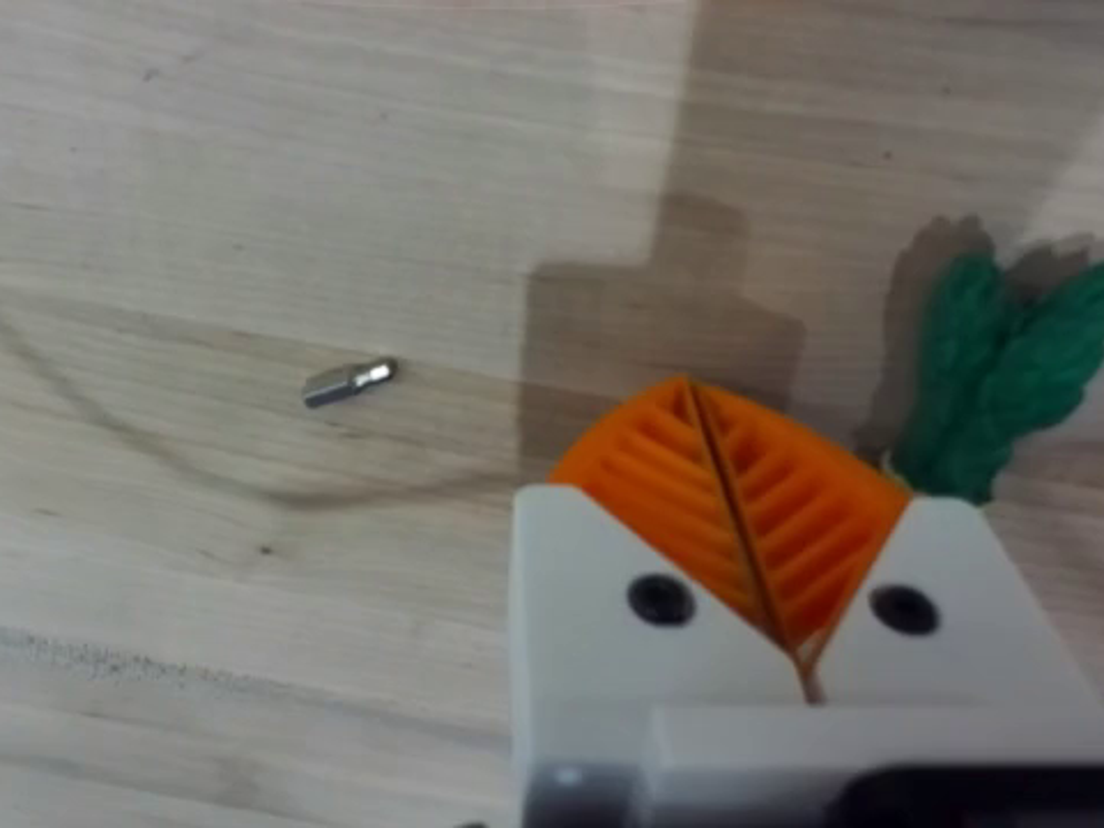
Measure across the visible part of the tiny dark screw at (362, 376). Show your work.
Real size: about 2.5 cm
Opposite edges: (303, 396), (399, 364)
Size in pixels = sqrt((399 - 303)^2 + (396 - 364)^2) = 101 px
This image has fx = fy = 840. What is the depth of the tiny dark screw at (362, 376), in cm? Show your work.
Distance from the camera = focal length * real size / size in pixels = 840 * 2.5 / 101 = 20.8 cm
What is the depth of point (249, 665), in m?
0.27
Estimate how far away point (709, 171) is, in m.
0.16
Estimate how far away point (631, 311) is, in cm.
18.1
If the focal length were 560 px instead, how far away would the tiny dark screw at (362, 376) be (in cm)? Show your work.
Distance from the camera = focal length * real size / size in pixels = 560 * 2.5 / 101 = 13.9 cm
